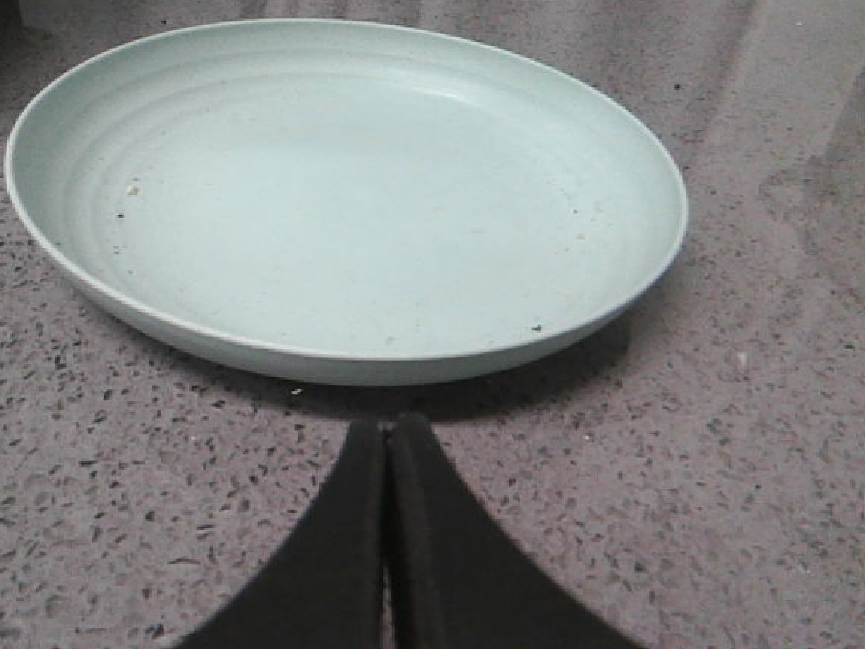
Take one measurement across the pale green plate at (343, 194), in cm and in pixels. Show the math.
Physical span ≈ 18.1 cm
Edge pixels: (6, 182), (686, 224)
Apparent span = √((686 - 6)² + (224 - 182)²) = 681 px
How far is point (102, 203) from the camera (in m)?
0.226
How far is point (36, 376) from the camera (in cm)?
17.6
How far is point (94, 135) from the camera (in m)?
0.243
